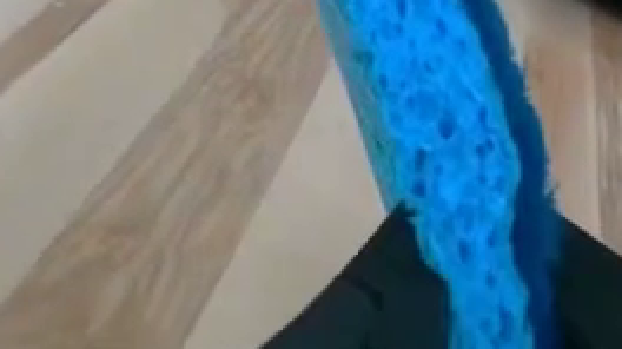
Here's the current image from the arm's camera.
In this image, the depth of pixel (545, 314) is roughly 7.1 cm.
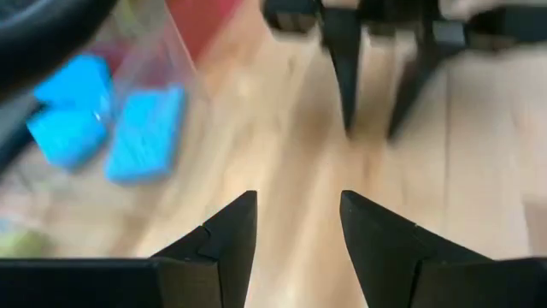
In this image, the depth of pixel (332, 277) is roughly 17.9 cm.
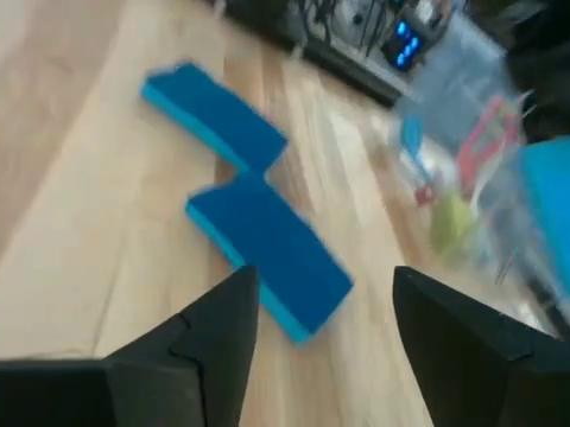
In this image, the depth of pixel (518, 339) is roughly 6.4 cm.
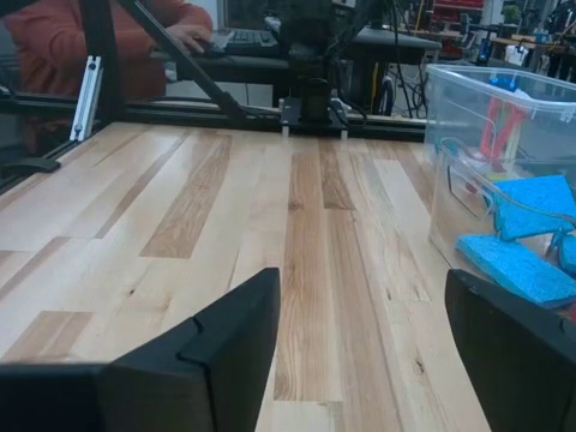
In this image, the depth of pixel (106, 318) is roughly 27.9 cm.
